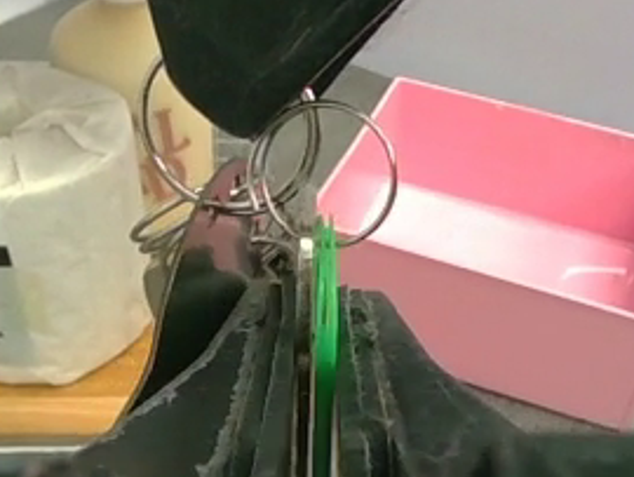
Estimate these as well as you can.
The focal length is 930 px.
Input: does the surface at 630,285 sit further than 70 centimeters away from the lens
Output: no
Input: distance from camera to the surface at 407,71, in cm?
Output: It's roughly 70.4 centimeters from the lens.
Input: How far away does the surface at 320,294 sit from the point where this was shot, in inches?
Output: Somewhere near 5.0 inches.
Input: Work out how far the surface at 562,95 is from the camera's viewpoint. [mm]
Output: Around 651 millimeters.
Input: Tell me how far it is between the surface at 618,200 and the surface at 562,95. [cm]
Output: It's about 15.8 centimeters.
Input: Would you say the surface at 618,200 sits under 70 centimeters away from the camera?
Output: yes
